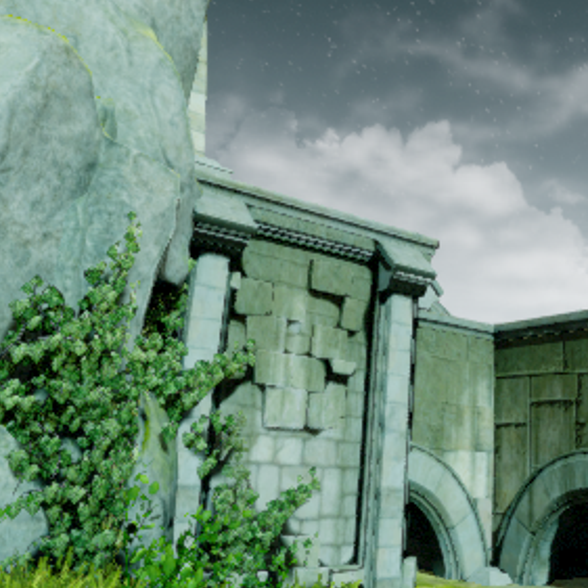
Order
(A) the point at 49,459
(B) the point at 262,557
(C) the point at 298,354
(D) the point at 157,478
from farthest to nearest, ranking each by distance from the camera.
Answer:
(C) the point at 298,354, (B) the point at 262,557, (D) the point at 157,478, (A) the point at 49,459

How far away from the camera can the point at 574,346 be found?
38.4 feet

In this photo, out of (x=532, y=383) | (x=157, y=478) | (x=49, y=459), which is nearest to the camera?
(x=49, y=459)

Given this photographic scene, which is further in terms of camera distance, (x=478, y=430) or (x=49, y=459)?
(x=478, y=430)

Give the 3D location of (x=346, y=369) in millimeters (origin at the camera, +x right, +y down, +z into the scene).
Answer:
(954, 1237, 11198)

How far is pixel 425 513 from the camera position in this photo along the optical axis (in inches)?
481

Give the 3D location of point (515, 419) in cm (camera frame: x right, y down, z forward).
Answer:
(441, 246, 1271)

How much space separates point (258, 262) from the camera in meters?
11.0

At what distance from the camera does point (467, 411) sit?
42.5ft

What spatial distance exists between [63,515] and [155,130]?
16.0ft

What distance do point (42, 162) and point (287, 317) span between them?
4.79m

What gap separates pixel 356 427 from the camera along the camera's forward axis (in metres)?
11.4

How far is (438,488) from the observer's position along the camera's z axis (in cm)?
1216

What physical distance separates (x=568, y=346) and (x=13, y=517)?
9.23 meters

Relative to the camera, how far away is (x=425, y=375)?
12.6 metres

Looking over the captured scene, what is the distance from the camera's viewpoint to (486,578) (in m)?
11.9

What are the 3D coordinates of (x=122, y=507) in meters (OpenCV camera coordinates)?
(-1.64, 2.13, 7.26)

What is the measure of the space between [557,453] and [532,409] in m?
1.00

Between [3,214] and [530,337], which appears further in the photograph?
[530,337]

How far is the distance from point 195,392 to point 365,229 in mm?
4165

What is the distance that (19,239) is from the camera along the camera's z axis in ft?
23.5

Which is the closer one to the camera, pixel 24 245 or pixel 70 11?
pixel 24 245

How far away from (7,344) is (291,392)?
16.0 ft
